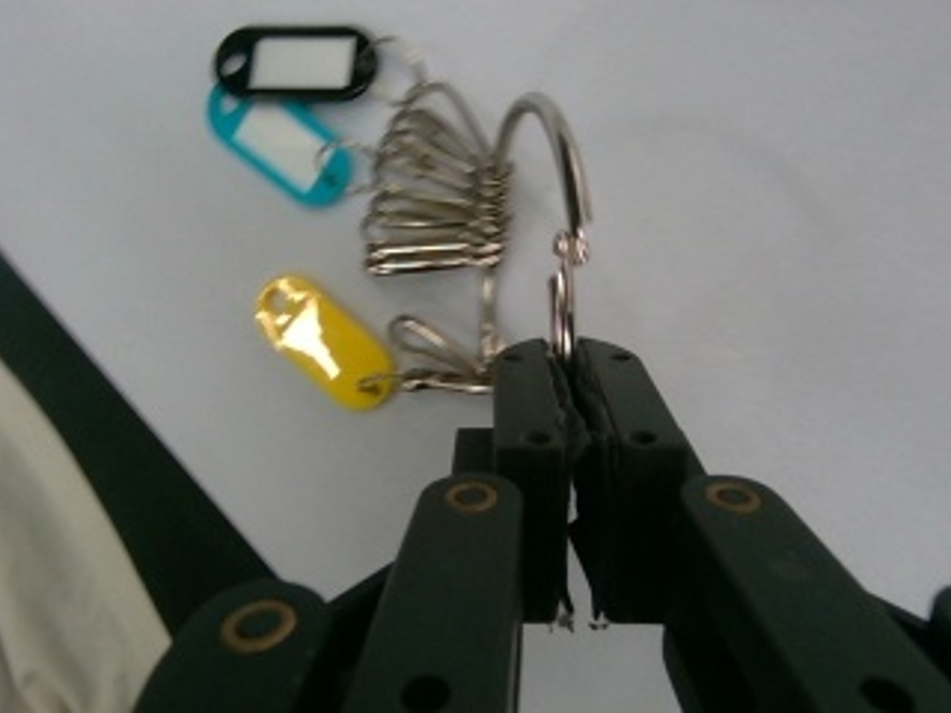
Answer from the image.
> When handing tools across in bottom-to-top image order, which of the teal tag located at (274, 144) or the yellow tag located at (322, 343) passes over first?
The yellow tag
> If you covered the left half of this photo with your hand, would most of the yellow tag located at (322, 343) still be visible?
No
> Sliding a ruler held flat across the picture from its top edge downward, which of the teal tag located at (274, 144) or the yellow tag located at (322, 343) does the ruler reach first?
The teal tag
